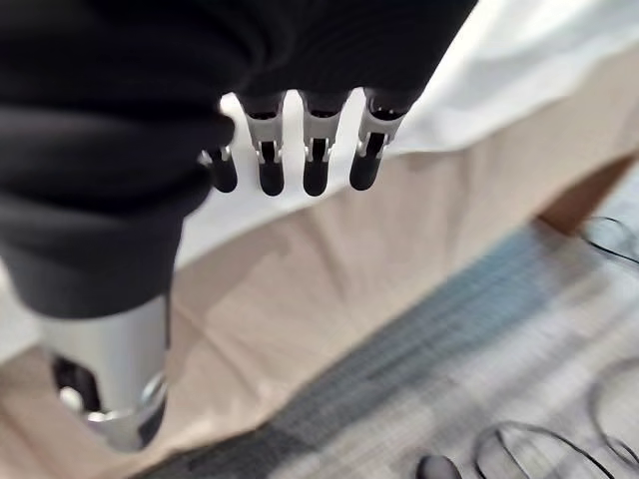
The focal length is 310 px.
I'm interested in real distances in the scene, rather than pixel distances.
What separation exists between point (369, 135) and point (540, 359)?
74.7 cm

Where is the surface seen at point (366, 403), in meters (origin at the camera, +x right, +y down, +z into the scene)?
(0.106, 0.286, 0.613)

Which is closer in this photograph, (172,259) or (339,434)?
(172,259)

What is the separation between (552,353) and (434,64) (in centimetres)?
80.4

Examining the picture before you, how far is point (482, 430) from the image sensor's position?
1.959 feet

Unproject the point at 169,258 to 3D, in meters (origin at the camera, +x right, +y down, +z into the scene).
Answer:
(-0.031, 0.000, 0.067)

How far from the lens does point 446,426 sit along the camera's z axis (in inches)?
23.44

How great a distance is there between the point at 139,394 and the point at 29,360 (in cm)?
13.4

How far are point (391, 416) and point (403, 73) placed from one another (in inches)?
25.28

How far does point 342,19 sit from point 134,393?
97mm

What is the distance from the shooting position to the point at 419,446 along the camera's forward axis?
57.7cm

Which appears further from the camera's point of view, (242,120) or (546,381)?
(546,381)

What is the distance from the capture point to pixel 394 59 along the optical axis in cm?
7.6

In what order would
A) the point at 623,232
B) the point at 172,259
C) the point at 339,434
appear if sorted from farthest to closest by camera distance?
1. the point at 623,232
2. the point at 339,434
3. the point at 172,259

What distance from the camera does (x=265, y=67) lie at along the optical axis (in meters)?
0.063

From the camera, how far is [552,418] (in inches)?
24.05

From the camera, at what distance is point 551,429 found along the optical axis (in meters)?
0.605

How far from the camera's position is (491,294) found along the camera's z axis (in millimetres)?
739

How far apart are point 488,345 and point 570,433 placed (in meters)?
0.205

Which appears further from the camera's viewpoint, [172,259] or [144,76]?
[172,259]

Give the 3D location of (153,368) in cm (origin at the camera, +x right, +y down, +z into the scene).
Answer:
(-4.0, 2.8, 7.9)

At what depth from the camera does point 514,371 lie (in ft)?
2.139

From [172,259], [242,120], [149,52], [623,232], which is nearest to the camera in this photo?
[149,52]
